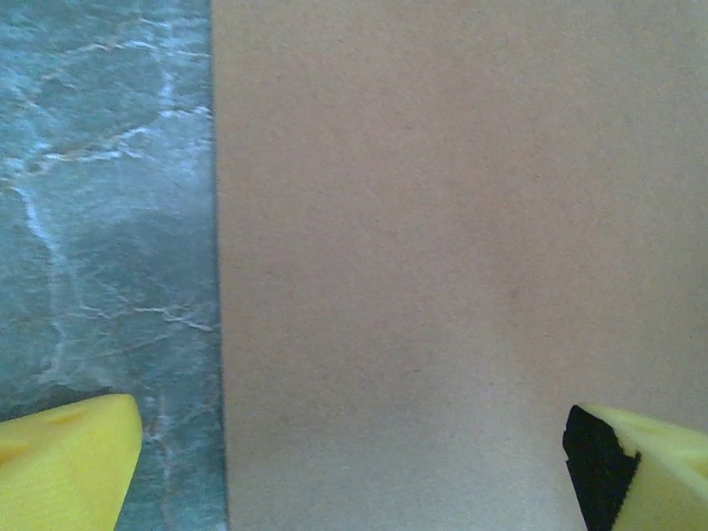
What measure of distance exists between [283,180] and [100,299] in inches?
1.87

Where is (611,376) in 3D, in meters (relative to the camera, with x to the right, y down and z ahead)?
(0.094, 0.039, 0.154)

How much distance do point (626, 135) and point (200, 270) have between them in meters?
0.153

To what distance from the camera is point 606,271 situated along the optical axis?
15.2cm

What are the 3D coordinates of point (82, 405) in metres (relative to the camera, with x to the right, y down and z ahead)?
(-0.055, 0.029, 0.089)

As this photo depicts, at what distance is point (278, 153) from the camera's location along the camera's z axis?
104 millimetres

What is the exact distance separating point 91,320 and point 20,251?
0.018 meters

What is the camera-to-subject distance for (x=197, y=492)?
0.324 ft

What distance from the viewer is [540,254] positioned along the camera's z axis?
0.455 feet

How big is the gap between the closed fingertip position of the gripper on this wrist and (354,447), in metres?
0.023

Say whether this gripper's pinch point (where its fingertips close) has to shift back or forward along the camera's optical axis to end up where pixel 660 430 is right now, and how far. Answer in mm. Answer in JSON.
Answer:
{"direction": "back", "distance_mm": 18}

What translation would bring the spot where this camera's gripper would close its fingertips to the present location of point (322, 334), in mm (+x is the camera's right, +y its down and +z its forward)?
(-8, -18, 15)

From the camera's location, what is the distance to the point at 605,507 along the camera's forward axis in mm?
79

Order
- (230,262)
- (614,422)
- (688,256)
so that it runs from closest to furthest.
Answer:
1. (614,422)
2. (230,262)
3. (688,256)

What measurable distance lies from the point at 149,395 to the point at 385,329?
0.193ft

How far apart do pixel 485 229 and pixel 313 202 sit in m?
0.054

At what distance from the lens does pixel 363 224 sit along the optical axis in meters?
0.113

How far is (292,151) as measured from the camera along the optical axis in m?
0.105

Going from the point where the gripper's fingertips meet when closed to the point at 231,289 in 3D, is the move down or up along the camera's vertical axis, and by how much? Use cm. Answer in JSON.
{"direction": "up", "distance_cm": 2.9}

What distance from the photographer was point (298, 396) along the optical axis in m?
0.107

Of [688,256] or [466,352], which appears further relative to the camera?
[688,256]

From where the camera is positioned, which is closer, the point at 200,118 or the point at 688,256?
the point at 200,118

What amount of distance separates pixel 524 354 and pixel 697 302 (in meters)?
0.095

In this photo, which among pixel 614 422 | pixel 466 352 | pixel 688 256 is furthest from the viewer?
pixel 688 256

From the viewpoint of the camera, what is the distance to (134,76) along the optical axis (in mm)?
91

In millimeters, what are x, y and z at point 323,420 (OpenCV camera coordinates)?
(-6, 39, 110)

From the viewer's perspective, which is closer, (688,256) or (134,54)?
(134,54)
